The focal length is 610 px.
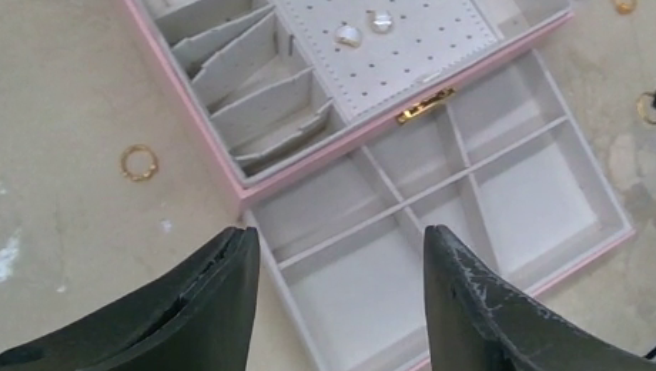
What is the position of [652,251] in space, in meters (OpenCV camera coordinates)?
(0.228, 0.047, 0.419)

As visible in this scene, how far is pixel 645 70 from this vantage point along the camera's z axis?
44.9cm

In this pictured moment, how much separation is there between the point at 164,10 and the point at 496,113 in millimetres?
224

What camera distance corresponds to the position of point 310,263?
1.203 feet

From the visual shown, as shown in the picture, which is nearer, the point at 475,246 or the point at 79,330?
the point at 79,330

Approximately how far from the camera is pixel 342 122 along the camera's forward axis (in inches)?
12.48

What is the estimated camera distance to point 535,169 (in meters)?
0.407

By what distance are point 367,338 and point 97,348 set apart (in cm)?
30.3

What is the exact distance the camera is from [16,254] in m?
0.350

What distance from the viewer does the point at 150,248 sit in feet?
1.189

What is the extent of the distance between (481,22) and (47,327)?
0.293 m

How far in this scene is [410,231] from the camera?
372mm

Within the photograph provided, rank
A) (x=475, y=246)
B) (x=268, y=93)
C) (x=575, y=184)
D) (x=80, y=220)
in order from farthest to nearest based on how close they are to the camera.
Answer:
(x=575, y=184)
(x=475, y=246)
(x=80, y=220)
(x=268, y=93)

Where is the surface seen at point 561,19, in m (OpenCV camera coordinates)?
(0.140, -0.099, 0.351)

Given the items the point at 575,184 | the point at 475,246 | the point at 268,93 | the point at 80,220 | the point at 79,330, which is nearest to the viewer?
the point at 79,330

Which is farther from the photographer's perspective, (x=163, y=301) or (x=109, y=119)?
(x=109, y=119)

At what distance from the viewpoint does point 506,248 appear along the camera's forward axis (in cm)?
39.3

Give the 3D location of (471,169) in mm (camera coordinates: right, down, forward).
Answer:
(88, -10, 372)

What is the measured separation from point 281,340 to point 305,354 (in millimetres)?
16

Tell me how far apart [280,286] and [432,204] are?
0.112m

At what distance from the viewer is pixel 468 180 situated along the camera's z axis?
1.229 ft

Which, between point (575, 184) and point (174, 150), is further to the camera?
point (575, 184)

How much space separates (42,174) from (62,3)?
0.354ft
